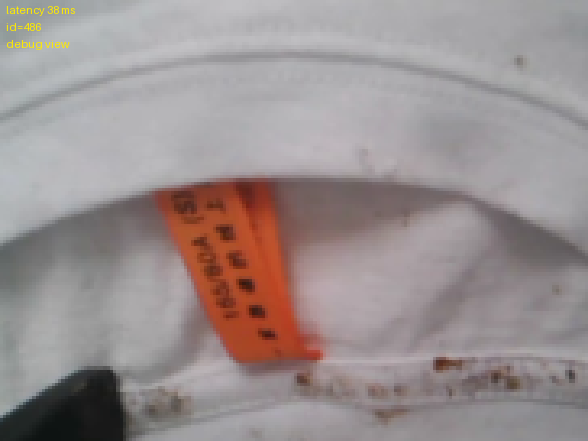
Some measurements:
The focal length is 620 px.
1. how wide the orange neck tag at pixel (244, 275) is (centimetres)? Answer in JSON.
{"value_cm": 1.6}
